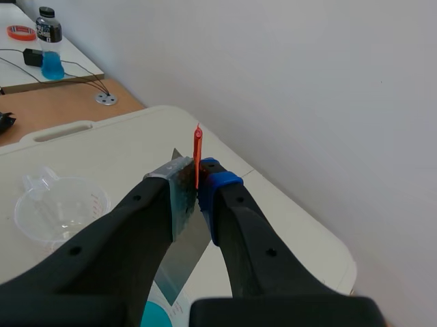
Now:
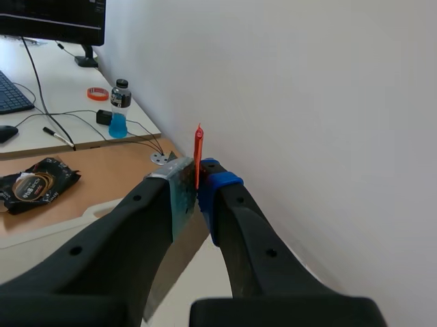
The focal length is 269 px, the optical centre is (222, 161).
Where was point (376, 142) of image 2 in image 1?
[317, 46]
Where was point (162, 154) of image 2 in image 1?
[108, 95]
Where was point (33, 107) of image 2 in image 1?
out of view
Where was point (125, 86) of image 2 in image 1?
[52, 16]
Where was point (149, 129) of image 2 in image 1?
[89, 70]
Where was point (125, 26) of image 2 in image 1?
out of view
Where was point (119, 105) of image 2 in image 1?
[48, 40]
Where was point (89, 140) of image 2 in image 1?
[19, 83]
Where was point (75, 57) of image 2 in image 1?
out of view
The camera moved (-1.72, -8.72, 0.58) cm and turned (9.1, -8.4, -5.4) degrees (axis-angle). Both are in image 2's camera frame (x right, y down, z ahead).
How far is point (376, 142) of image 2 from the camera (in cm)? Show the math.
Same point in image 1: (317, 46)
Lens distortion: small
Corrected for the turn = (317, 46) rotated by (-9.1, 8.4, 5.4) degrees = (367, 99)
Disparity in y = 99 - 142 = -43 px
Pixels from centre = 99 - 161 = -62 px
Depth = (focal length * move down - pixels from centre * move ahead) / disparity = (269 * (-8.72) - (-62) * 0.58) / (-43) = (-2345.68 - (-35.96)) / (-43) = -2309.72 / (-43) = 53.7 cm
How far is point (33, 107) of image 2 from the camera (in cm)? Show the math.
Same point in image 1: out of view, so can't triangulate
Depth: about 100.1 cm
